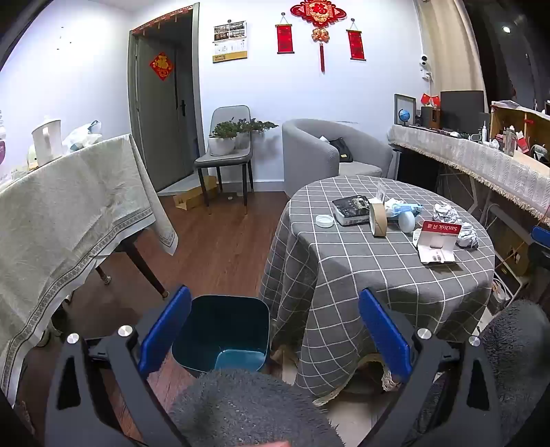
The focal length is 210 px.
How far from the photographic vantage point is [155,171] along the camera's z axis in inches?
86.64

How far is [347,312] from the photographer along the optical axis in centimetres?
26.3

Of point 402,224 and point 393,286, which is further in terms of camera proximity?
point 402,224

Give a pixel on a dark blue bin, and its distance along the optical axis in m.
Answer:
(220, 327), 0.595 m

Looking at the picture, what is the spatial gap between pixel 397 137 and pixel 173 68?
8.947 ft

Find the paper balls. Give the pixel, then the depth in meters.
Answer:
(445, 213), 0.321 meters

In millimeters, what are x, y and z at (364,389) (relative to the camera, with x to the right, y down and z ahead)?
(277, 493, 459)

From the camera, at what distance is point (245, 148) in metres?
1.643

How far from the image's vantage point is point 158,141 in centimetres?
213.4

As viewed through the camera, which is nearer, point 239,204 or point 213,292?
point 213,292

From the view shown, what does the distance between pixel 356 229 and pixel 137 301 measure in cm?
101.0

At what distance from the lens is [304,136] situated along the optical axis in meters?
1.148

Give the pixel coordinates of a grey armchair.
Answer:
(327, 151)

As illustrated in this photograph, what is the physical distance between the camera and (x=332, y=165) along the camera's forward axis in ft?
3.493

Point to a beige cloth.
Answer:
[69, 213]

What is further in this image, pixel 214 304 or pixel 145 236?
pixel 145 236

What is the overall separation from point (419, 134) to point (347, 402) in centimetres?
162.8

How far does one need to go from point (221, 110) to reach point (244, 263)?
1352 millimetres

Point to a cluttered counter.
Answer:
[481, 162]

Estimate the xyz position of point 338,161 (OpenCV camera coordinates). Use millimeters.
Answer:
(351, -360, 1064)

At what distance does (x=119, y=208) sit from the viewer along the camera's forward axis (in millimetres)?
467

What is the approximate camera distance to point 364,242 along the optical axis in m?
0.307
